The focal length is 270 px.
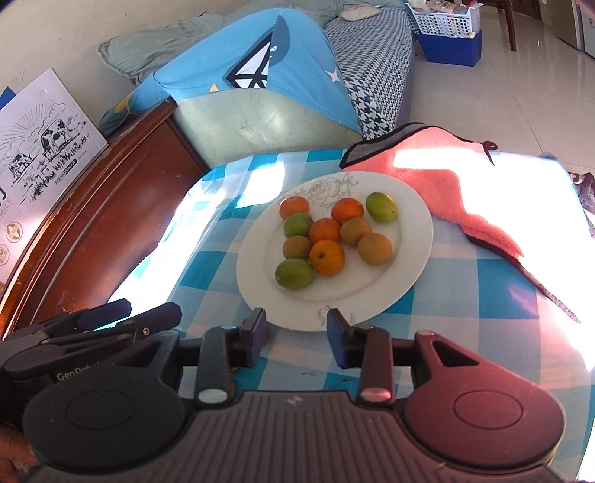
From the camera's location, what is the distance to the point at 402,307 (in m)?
0.212

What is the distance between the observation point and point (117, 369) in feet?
0.191

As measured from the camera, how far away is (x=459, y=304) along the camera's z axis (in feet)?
0.628

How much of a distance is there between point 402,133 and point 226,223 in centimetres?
27.1

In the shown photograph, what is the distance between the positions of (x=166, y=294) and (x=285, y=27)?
0.393 meters

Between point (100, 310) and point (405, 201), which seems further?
point (405, 201)

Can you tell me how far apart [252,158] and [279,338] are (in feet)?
1.119

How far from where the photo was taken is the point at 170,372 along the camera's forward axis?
68mm

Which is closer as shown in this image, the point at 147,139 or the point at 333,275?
the point at 333,275

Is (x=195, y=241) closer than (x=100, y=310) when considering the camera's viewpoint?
No

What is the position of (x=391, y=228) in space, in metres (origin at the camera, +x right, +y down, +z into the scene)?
(0.094, -0.020, 0.255)

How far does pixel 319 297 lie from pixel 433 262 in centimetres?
10.7

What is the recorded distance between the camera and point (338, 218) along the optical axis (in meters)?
0.270

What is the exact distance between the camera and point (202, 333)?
0.278 meters

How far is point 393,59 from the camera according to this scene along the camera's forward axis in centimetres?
70.0

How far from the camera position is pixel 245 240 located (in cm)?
32.2

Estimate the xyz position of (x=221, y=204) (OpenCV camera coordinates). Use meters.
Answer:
(-0.116, -0.073, 0.435)

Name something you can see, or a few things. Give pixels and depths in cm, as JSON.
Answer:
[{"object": "white plate", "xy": [413, 238], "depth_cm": 23.4}, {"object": "dark wooden ledge", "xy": [93, 238], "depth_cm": 34.1}, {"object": "coral towel", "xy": [446, 178], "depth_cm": 24.3}]
